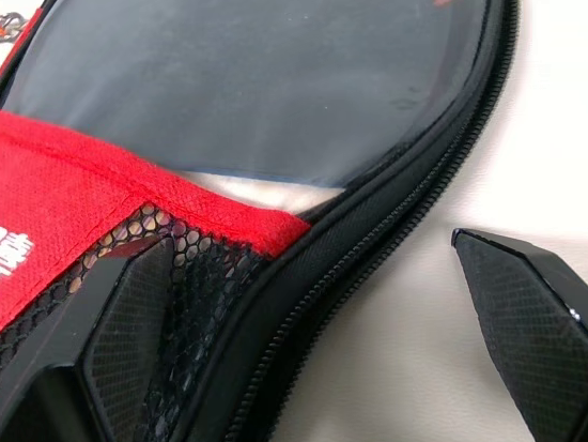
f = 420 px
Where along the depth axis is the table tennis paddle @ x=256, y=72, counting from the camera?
around 127 mm
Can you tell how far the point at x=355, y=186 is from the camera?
around 100 mm
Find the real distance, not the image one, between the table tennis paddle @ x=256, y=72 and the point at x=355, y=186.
around 53 mm
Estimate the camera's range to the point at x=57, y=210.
around 115 mm
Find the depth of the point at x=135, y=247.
around 84 mm
